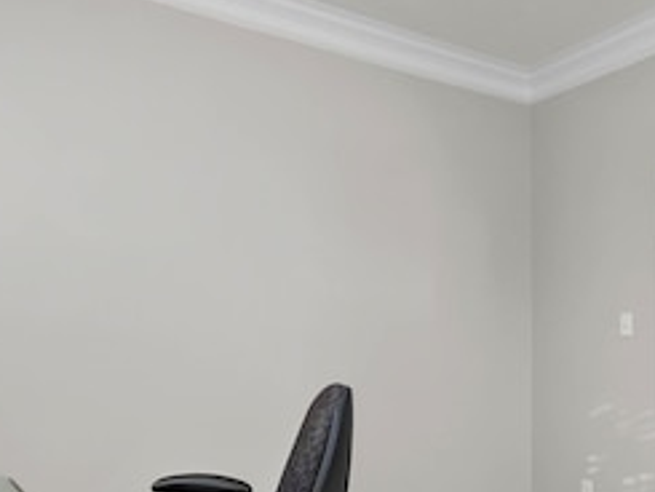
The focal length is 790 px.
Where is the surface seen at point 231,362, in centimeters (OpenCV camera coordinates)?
(-39, 52, 362)

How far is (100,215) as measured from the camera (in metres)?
3.47

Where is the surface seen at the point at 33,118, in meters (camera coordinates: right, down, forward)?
(-1.04, -0.44, 3.42)

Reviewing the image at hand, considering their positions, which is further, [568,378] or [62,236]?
[568,378]

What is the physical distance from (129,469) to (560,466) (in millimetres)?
2140

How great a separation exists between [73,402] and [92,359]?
18cm

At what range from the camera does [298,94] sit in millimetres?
3945

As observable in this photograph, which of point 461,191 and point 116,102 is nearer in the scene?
point 116,102

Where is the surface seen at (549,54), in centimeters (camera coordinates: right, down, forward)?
(119, -101, 424)

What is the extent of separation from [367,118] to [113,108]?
3.82 feet

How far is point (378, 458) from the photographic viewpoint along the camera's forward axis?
152 inches

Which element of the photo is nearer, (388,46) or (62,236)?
(62,236)

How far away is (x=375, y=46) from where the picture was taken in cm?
412

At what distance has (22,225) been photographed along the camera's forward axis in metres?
3.35

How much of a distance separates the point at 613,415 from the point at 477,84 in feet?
6.36

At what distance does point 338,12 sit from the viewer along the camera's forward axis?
13.0ft

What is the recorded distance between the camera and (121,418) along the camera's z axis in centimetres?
339

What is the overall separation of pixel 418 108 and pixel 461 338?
121cm

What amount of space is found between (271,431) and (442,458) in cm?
94

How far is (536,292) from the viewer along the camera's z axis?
440cm

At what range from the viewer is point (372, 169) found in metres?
4.07
